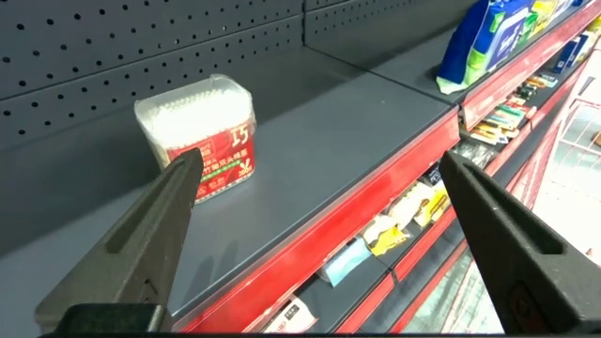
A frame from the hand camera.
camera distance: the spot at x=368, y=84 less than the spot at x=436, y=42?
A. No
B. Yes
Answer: B
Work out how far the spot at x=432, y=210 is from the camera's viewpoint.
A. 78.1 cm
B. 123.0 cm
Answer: A
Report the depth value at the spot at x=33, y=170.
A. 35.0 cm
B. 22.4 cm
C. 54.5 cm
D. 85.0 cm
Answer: A
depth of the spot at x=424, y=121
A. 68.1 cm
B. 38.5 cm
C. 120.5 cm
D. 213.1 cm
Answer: B
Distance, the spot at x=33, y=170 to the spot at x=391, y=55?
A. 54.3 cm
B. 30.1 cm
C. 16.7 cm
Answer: A
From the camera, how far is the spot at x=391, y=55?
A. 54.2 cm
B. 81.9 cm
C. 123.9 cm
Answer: A
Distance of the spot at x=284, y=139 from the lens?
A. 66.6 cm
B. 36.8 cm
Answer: B
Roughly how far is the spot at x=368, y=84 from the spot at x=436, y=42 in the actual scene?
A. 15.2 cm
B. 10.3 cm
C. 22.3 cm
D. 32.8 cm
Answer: C
